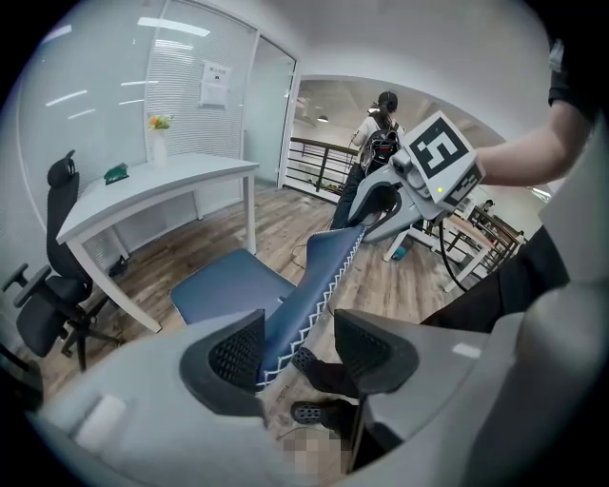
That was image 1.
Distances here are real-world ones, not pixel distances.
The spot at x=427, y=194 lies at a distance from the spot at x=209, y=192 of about 77.3 inches.
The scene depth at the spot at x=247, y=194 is 34.8 inches.
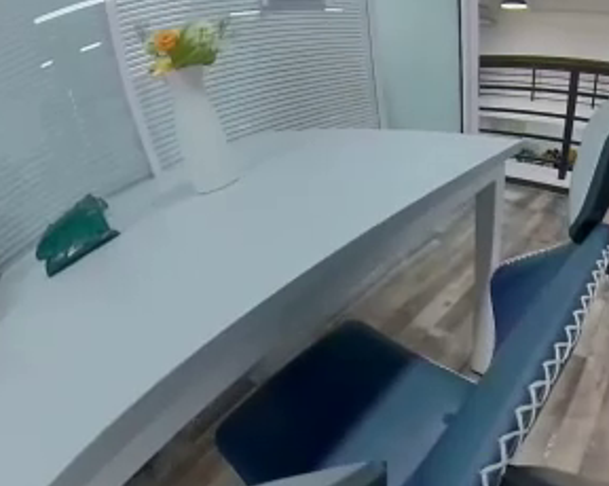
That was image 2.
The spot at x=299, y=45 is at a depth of 53.5 inches.
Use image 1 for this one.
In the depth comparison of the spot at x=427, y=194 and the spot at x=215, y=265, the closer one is the spot at x=427, y=194.
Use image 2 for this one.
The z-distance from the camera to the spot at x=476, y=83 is 84.0 inches.
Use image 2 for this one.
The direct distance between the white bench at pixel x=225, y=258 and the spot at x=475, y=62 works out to 99.0 inches.
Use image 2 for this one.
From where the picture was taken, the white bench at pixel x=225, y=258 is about 15.5 inches away.
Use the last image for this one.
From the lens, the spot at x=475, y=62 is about 81.1 inches away.
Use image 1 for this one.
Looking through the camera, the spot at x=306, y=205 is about 89.1 inches away.
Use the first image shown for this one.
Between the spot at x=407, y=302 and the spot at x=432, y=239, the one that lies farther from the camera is the spot at x=432, y=239.
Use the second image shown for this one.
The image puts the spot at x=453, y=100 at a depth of 84.6 inches.
